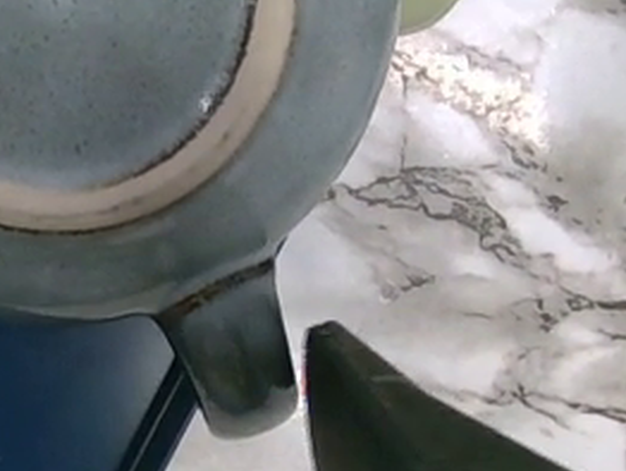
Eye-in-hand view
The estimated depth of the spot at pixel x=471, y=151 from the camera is 21.3 cm.
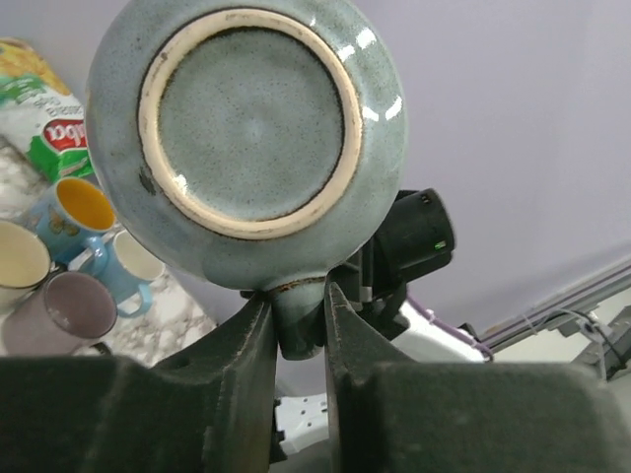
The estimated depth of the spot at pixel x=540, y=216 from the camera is 69.8 cm.
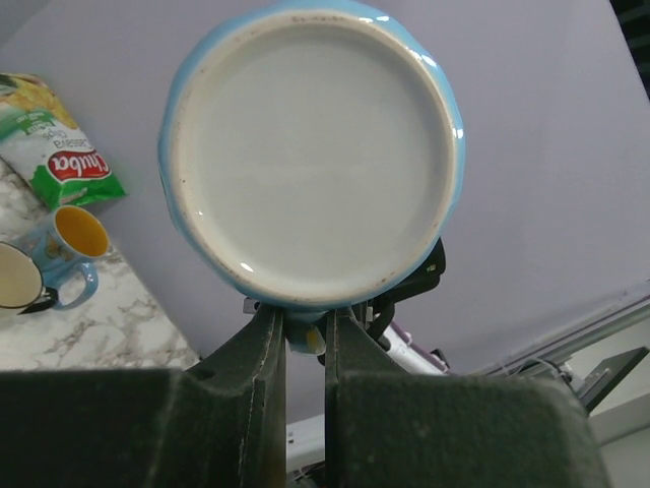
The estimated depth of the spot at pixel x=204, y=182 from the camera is 9.7 cm.
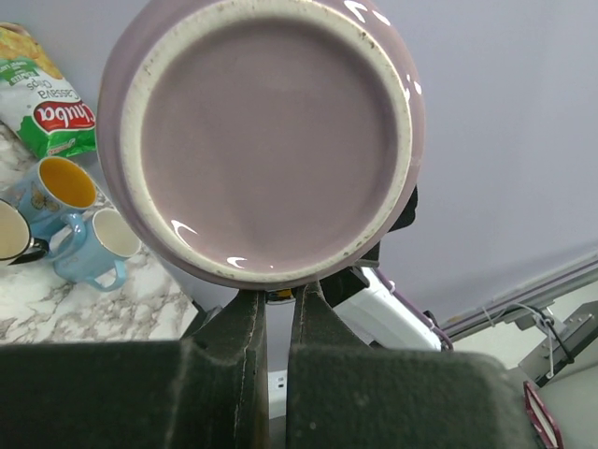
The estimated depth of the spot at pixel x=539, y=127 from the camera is 63.7 cm.
